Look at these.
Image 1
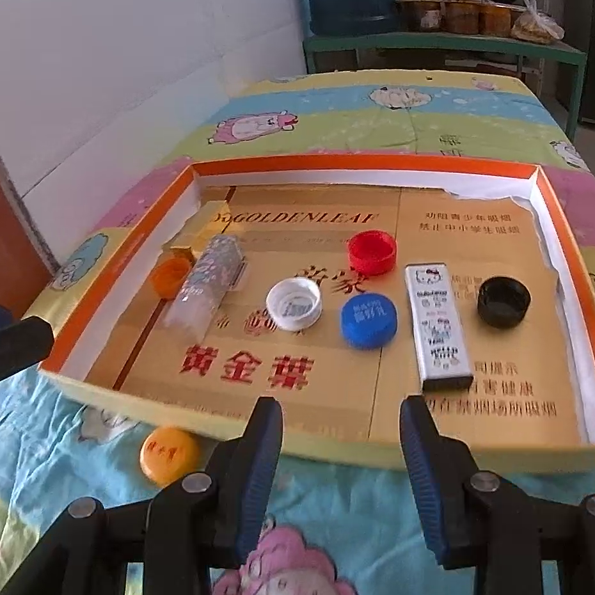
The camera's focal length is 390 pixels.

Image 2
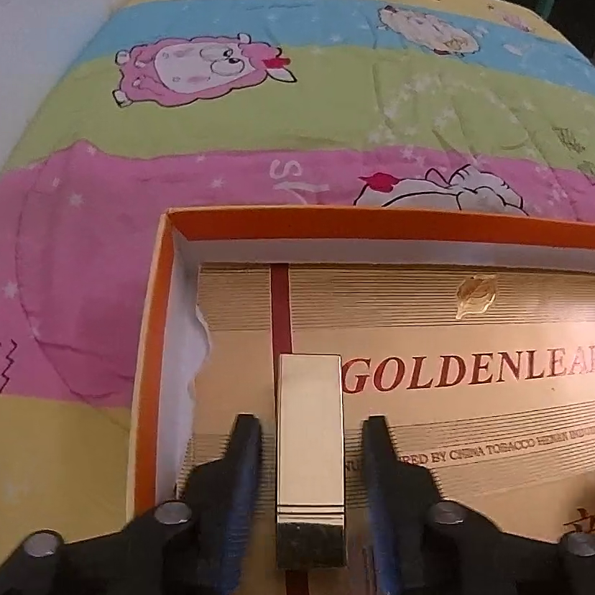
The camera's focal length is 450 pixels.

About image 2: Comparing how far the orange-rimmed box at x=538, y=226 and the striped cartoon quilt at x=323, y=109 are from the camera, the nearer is the orange-rimmed box.
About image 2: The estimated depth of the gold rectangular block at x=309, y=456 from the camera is 11.1cm.
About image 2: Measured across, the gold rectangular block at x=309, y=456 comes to 1.8cm.
